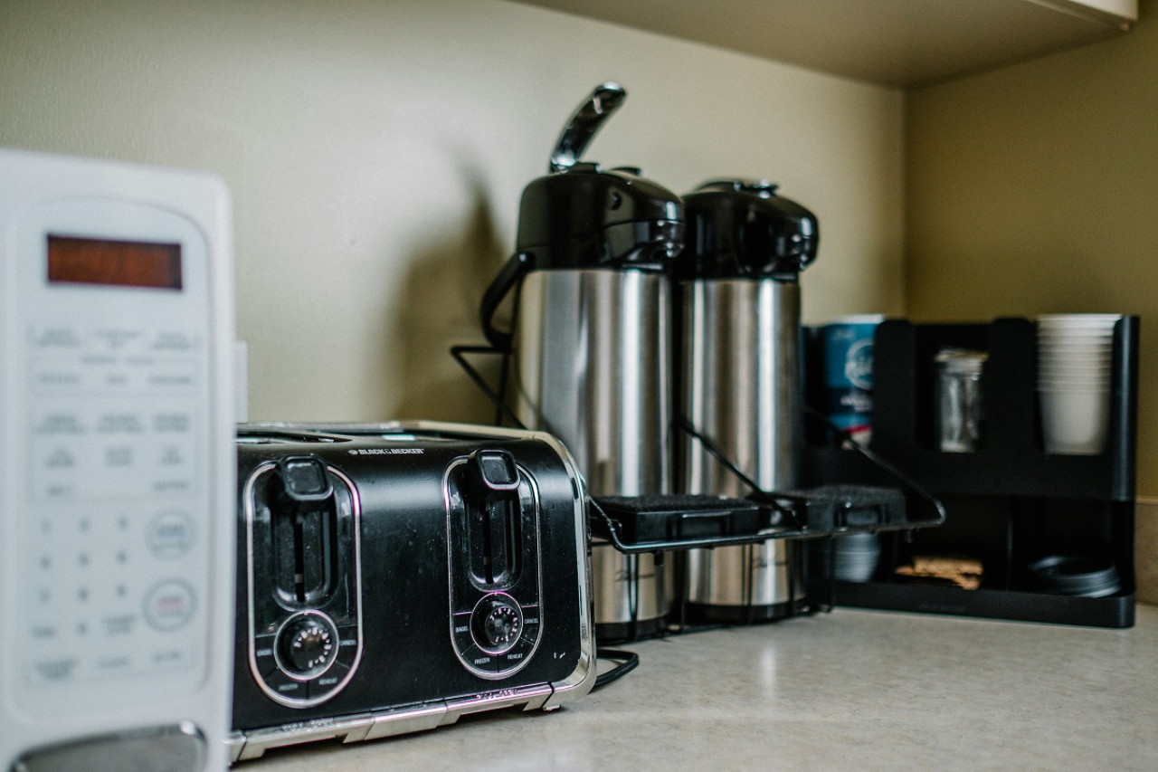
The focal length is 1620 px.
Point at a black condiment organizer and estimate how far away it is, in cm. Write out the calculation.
Location: (992, 479)
Edges: (810, 335), (1134, 593)
Size in pixels = √((1134 − 810)² + (593 − 335)²) = 414 px
Actual size ≈ 41.2 cm
Distance from the camera = focal length × actual size / size in pixels = 1620 × 41.2 / 414 = 161.2 cm
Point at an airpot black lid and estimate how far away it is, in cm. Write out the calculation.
Location: (599, 219)
Edges: (519, 215), (682, 223)
Size in pixels = √((682 − 519)² + (223 − 215)²) = 163 px
Actual size ≈ 14.5 cm
Distance from the camera = focal length × actual size / size in pixels = 1620 × 14.5 / 163 = 144.1 cm
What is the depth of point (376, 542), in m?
1.154
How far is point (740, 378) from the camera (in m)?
1.538
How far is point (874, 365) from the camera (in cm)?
166.5
